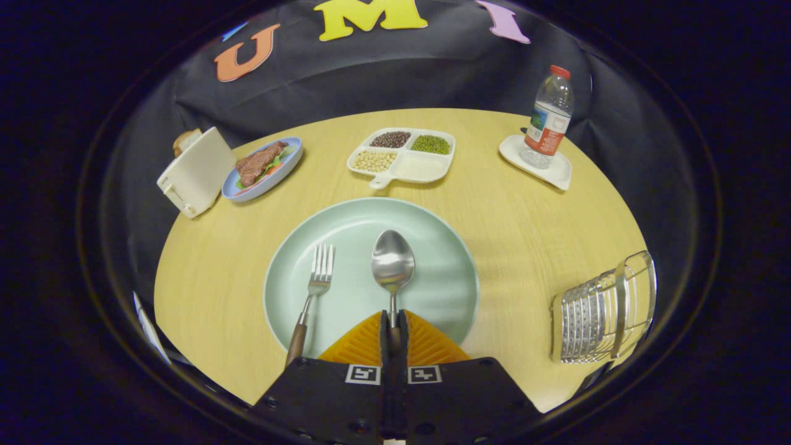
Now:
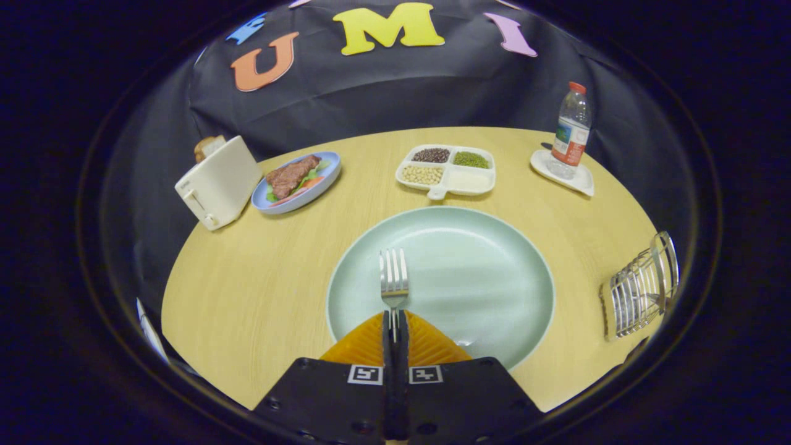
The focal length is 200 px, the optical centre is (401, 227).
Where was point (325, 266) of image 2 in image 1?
[273, 254]
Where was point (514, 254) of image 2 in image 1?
[445, 252]
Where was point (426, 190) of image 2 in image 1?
[372, 178]
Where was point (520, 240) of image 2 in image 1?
[453, 238]
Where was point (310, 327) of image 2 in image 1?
[258, 308]
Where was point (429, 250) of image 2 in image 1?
[359, 242]
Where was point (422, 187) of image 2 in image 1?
[370, 174]
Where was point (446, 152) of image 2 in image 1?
[407, 136]
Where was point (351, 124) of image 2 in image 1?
[326, 106]
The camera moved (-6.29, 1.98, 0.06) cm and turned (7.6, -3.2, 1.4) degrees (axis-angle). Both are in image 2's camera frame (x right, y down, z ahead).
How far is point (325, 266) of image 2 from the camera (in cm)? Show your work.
Same point in image 1: (273, 254)
Lens distortion: too large to triangulate
Estimated depth ≈ 21.5 cm
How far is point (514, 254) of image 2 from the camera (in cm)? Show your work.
Same point in image 1: (445, 252)
Lens distortion: too large to triangulate
Estimated depth ≈ 18.2 cm
